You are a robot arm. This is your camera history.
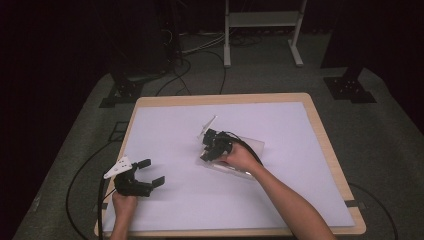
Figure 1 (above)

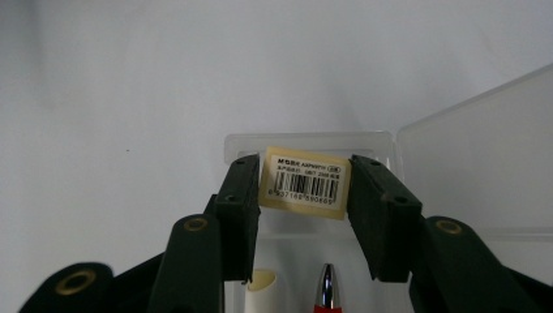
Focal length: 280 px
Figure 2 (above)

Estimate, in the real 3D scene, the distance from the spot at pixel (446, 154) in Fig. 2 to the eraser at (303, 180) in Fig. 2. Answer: 9.1 cm
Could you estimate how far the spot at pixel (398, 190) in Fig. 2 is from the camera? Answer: 7.2 cm
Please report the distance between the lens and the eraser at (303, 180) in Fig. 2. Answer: 8.6 cm
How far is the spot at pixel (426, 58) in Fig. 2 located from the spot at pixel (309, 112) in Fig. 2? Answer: 7.1 cm
